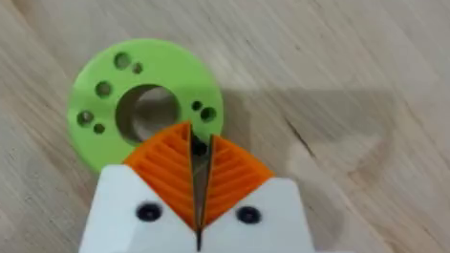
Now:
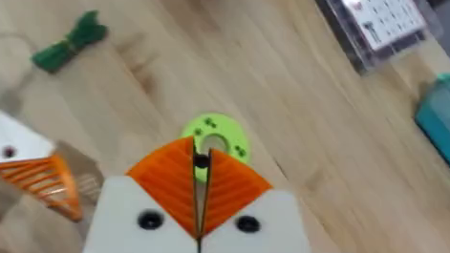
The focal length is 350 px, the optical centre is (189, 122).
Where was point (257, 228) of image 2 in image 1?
on the gripper
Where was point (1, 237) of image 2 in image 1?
out of view
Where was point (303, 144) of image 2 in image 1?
[348, 90]
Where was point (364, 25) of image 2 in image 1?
out of view
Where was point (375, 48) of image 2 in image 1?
out of view
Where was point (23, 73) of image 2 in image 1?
out of view
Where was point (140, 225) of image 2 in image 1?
on the gripper
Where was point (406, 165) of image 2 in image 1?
out of view
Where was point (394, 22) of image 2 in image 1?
out of view
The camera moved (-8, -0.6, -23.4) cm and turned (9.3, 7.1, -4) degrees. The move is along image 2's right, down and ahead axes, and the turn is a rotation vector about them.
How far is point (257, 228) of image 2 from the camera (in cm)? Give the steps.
Same point in image 1: it moves with the camera, so can't triangulate
Depth ≈ 13.3 cm
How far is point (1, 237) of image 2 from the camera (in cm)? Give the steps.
Same point in image 1: out of view, so can't triangulate
Depth ≈ 40.8 cm
